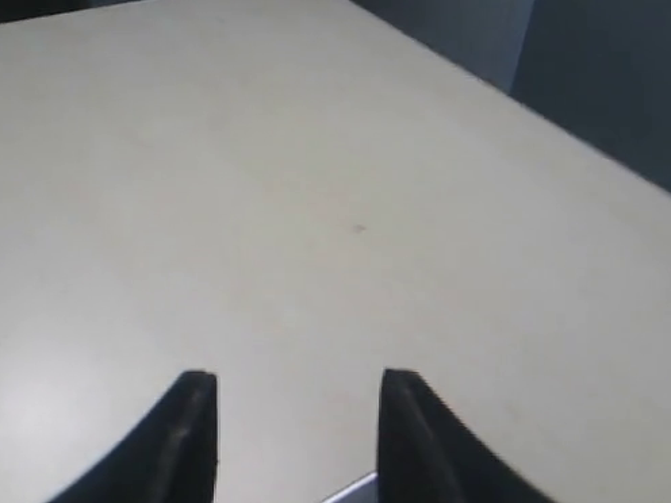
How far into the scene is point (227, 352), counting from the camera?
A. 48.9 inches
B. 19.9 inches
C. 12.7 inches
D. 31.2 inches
C
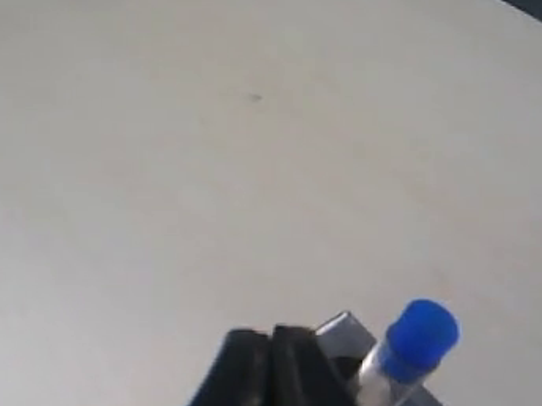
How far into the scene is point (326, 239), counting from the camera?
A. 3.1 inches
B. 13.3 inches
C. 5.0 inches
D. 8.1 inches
B
